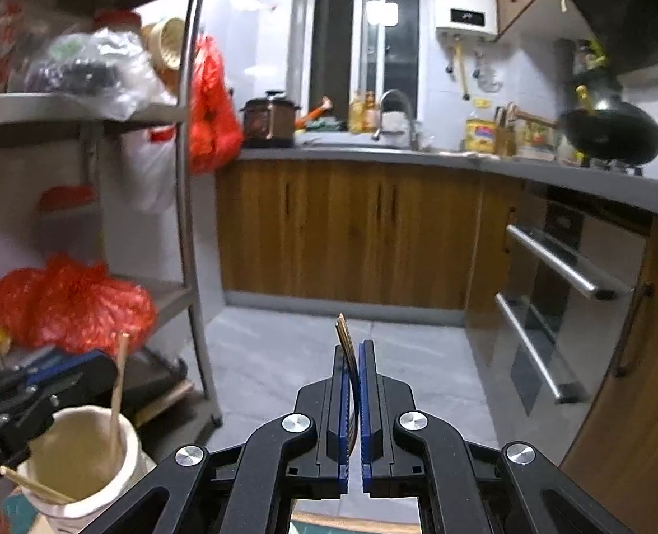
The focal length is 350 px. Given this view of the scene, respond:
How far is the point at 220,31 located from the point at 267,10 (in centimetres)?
47.1

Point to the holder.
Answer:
[74,465]

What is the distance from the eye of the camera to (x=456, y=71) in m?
1.629

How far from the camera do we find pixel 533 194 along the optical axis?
2.577 ft

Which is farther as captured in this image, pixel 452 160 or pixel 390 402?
pixel 452 160

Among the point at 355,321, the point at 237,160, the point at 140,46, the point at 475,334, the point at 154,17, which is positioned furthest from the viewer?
the point at 355,321

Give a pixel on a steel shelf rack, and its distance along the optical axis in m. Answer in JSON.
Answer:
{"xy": [185, 237], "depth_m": 0.767}

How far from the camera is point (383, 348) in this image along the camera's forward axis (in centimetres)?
140.2

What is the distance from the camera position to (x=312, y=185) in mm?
1462

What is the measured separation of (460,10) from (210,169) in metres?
1.527

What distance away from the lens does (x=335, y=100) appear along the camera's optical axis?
1951mm

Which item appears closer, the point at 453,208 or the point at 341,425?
the point at 341,425

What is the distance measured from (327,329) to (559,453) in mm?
1157

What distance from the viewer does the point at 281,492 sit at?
61mm

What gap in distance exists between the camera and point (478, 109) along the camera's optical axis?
1518 millimetres

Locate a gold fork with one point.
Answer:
[343,342]

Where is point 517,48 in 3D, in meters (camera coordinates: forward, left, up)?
(1.344, -0.960, 1.164)

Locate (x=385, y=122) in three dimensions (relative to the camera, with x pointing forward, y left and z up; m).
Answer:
(1.739, -0.293, 0.784)

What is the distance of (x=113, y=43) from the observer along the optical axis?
0.377 metres

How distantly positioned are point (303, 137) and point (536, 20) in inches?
55.90
